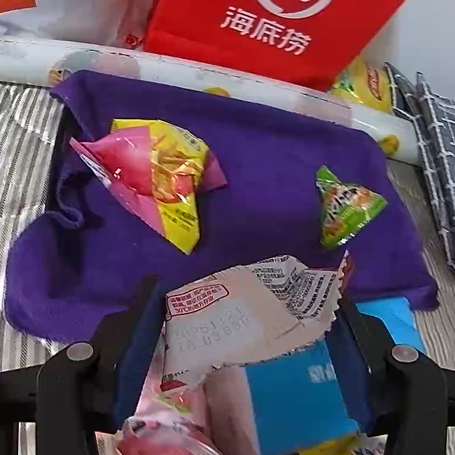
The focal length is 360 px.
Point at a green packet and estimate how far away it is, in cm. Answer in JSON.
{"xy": [350, 206], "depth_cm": 31.0}
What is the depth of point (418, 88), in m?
0.461
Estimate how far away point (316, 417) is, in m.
0.170
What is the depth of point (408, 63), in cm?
54.9
